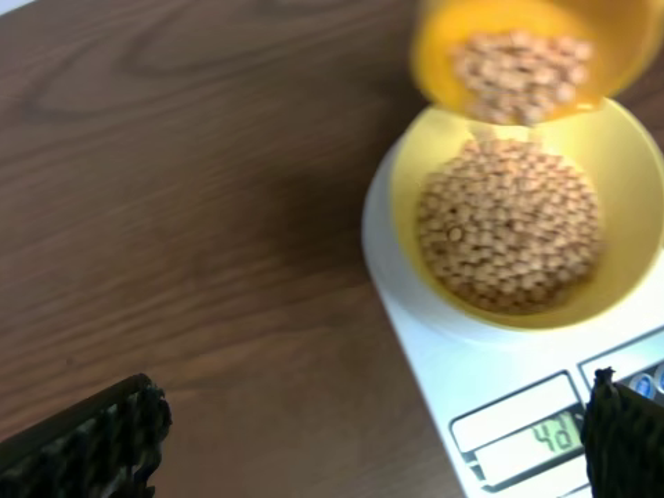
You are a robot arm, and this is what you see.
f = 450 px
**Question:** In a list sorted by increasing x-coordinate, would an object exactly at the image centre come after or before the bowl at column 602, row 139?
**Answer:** before

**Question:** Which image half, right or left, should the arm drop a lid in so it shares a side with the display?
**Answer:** right

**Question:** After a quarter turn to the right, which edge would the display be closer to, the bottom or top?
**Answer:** bottom

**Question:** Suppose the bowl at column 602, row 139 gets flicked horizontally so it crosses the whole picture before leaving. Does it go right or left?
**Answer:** left

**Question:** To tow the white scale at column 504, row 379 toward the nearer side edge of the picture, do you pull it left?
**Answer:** no

